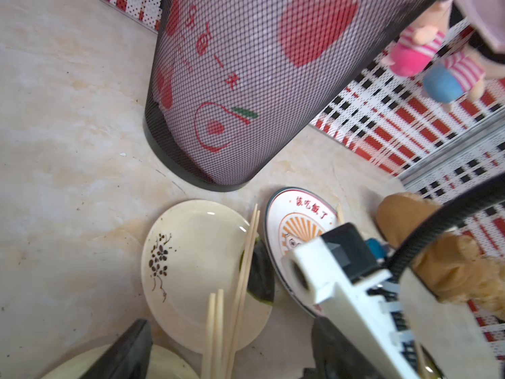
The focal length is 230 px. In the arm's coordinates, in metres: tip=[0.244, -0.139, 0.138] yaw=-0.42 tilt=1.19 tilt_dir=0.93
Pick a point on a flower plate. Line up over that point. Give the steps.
Flower plate: pixel (183, 267)
Spot straight below the gripper: (157, 358)
Gap right in the image ≈ 0.016 m
Gap up in the image ≈ 0.075 m
Image right, in the arm's axes = (cos(yaw), sin(yaw)) = (cos(-0.42), sin(-0.42)) = (0.913, -0.408)
Image up, in the arm's axes = (-sin(yaw), cos(yaw)) = (0.408, 0.913)
Move = gap right × image right + gap up × image up = 0.016 × (0.913, -0.408) + 0.075 × (0.408, 0.913) = (0.045, 0.062) m
Goal = tip + move = (0.244, -0.139) + (0.045, 0.062) = (0.289, -0.077) m
Length of the move = √(0.045² + 0.062²) = 0.077 m
Lined up to begin with (within 0.02 m)? 0.077 ≥ 0.02, so no
